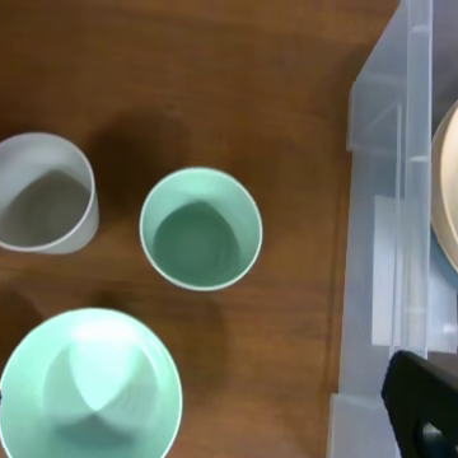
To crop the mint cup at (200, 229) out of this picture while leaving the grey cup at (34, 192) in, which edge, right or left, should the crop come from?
Right.
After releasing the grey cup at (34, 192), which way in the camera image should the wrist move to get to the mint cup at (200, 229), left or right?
Right.
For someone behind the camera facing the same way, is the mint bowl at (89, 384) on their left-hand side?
Yes.
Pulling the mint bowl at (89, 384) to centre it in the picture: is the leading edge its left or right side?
Right.
